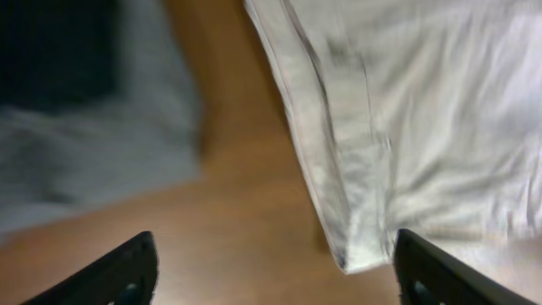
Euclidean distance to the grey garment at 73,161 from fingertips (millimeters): 233
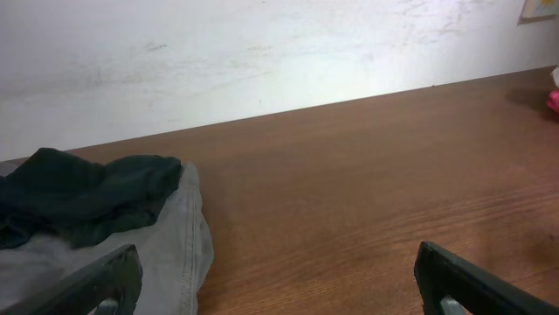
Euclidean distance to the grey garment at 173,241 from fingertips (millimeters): 201
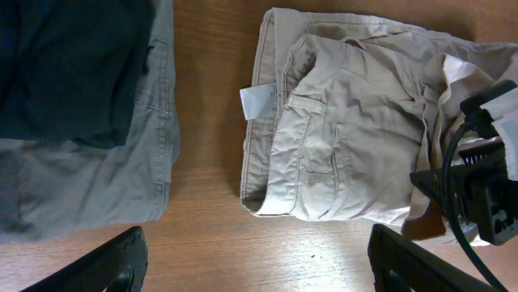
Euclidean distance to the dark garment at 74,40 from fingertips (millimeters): 196
